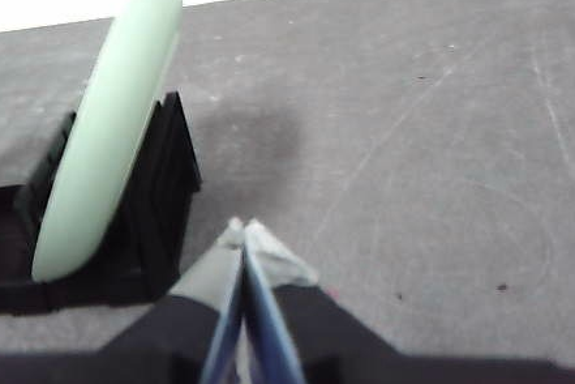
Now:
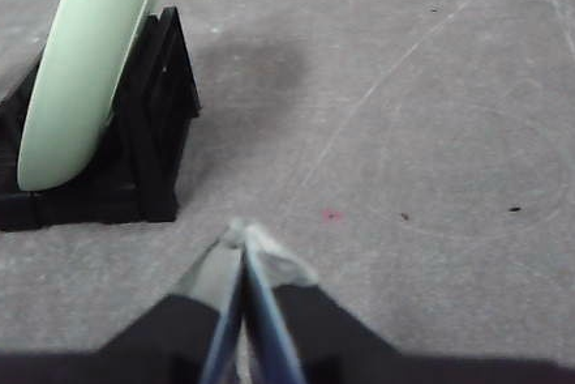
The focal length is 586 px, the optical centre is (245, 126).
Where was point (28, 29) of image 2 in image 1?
[33, 98]
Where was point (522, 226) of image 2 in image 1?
[509, 305]
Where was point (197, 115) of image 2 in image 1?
[198, 190]
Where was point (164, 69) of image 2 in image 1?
[168, 153]
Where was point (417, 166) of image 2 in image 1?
[410, 243]
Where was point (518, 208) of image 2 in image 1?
[505, 286]
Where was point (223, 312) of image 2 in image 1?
on the gripper
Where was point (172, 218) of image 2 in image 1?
hidden
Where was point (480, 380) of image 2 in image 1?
on the gripper
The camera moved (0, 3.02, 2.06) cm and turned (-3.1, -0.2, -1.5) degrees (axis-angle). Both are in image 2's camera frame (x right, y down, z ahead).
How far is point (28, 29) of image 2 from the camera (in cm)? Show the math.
Match in image 1: (33, 98)
Lens distortion: small
Without the rotation = (33, 98) rotated by (3.1, 0.2, 1.5) degrees = (36, 61)
Shift in y = 61 - 29 = 32 px
Pixels from centre = 61 - 126 = -65 px
Depth = (focal length * move down - pixels from centre * move ahead) / shift = (586 * 3.02 - (-65) * 2.06) / 32 = (1769.72 - (-133.9)) / 32 = 1903.62 / 32 = 59.5 cm
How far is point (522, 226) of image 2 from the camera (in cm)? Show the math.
Match in image 1: (509, 305)
Lens distortion: small
Without the rotation = (509, 305) rotated by (3.1, 0.2, 1.5) degrees = (503, 278)
Shift in y = 278 - 226 = 52 px
Pixels from centre = 278 - 126 = 152 px
Depth = (focal length * move down - pixels from centre * move ahead) / shift = (586 * 3.02 - 152 * 2.06) / 52 = (1769.72 - 313.12) / 52 = 1456.6 / 52 = 28.0 cm
